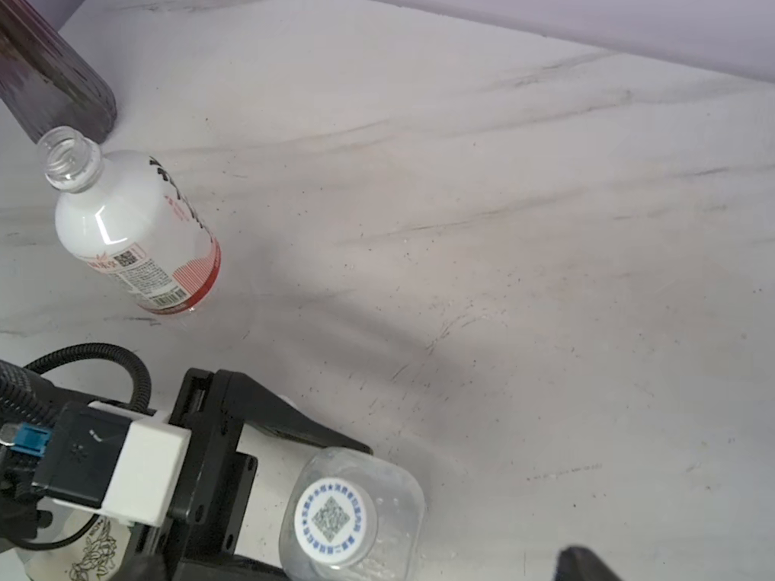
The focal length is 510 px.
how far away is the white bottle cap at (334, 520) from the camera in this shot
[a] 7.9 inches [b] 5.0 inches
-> [a] 7.9 inches
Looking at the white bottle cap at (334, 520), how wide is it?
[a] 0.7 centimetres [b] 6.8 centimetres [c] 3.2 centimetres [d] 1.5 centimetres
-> [c] 3.2 centimetres
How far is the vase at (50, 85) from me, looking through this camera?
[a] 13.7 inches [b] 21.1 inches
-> [b] 21.1 inches
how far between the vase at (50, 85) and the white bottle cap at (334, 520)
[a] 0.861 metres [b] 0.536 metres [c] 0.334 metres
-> [b] 0.536 metres
